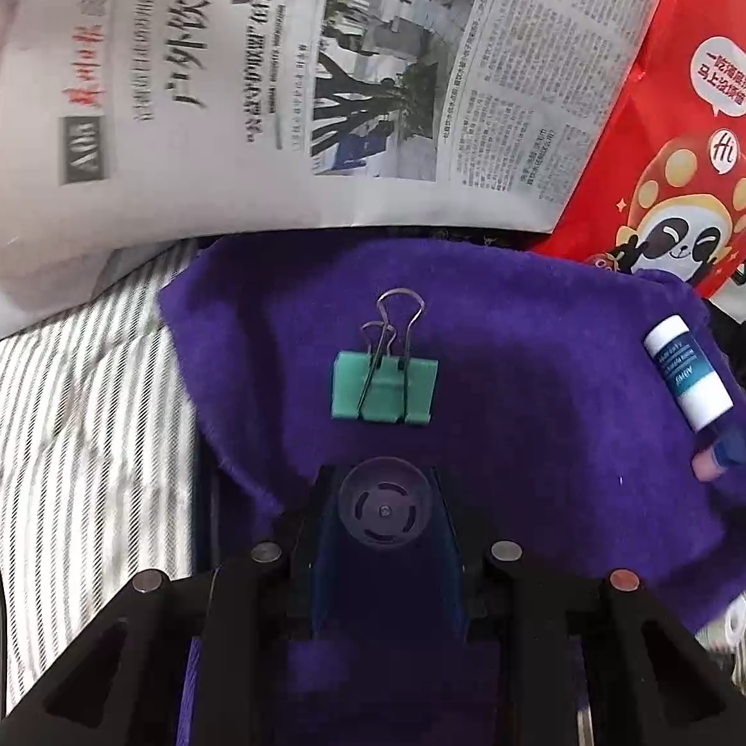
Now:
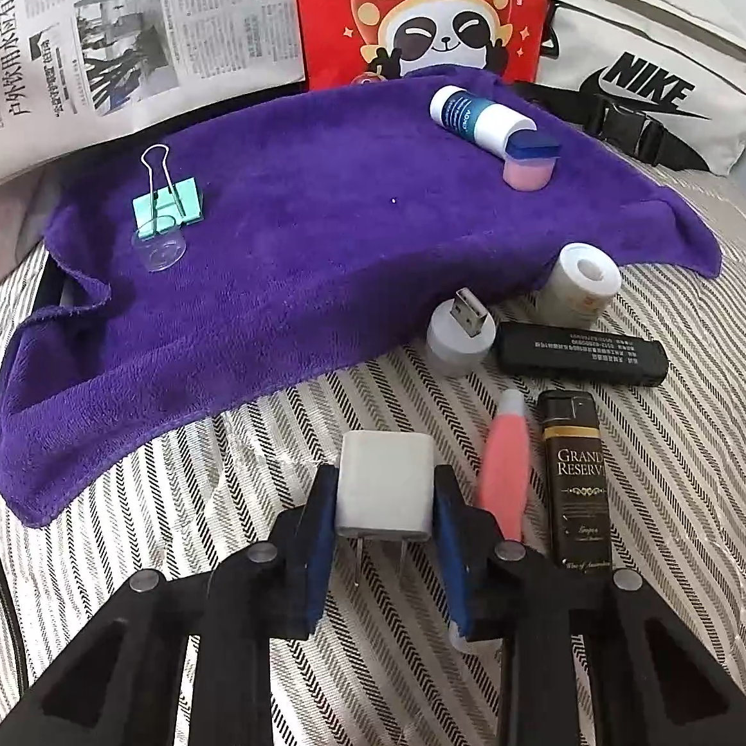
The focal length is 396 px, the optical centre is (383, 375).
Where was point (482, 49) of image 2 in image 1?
[698, 263]
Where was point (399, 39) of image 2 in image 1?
[653, 233]
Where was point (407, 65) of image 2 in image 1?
[642, 261]
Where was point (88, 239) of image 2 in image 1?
[254, 387]
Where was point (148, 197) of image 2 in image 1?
[364, 360]
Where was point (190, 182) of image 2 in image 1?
[431, 367]
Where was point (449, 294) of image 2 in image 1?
hidden
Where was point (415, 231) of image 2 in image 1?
[630, 531]
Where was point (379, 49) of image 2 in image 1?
[633, 236]
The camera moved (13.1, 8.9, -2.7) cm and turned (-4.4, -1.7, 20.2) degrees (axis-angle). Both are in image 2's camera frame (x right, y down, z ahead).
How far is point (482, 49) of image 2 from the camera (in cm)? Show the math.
Same point in image 1: (698, 263)
Lens distortion: too large to triangulate
Depth ≈ 25.1 cm
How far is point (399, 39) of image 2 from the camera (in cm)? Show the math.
Same point in image 1: (653, 233)
Lens distortion: too large to triangulate
Depth ≈ 22.5 cm
